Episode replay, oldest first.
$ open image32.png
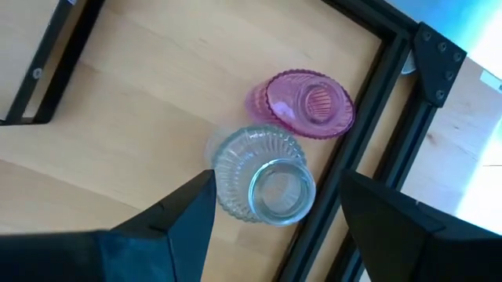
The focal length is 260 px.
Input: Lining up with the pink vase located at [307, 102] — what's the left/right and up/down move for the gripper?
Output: right by 2.5 cm and up by 2.2 cm
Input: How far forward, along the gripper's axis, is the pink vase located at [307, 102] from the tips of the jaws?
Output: ~6.4 cm
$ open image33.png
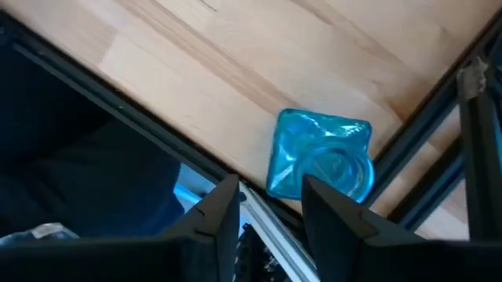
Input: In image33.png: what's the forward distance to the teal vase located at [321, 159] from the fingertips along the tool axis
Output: ~5.4 cm
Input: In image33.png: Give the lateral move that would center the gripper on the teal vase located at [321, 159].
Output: right by 3.5 cm
